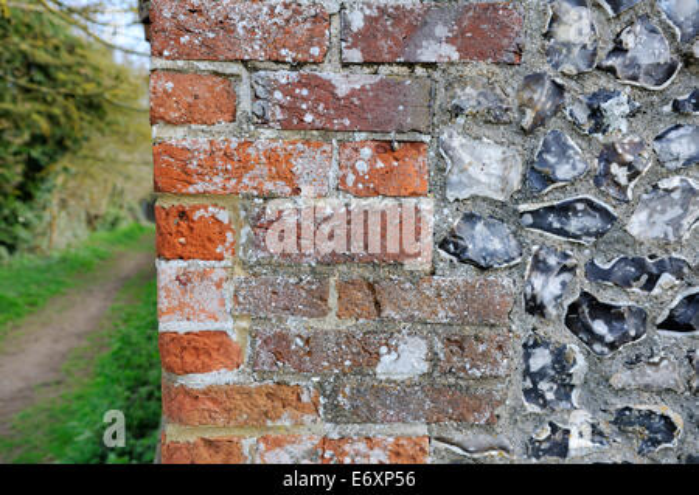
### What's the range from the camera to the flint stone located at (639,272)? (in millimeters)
About 842 mm from the camera.

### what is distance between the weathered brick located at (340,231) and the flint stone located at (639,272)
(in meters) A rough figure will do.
I get 0.37 m.

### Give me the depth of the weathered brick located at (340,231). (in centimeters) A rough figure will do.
Estimated at 80 cm.

